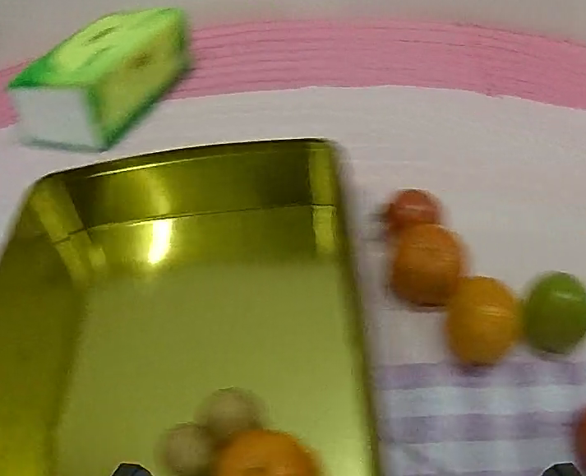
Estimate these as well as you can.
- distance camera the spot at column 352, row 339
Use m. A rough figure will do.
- 0.22 m
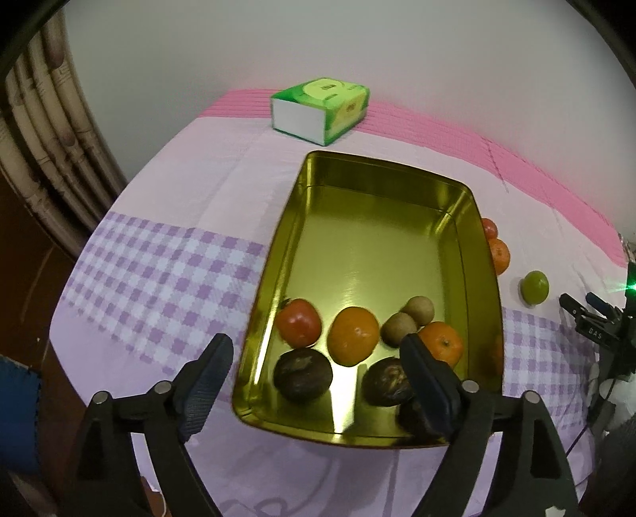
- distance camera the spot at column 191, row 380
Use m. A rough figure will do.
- 0.07 m
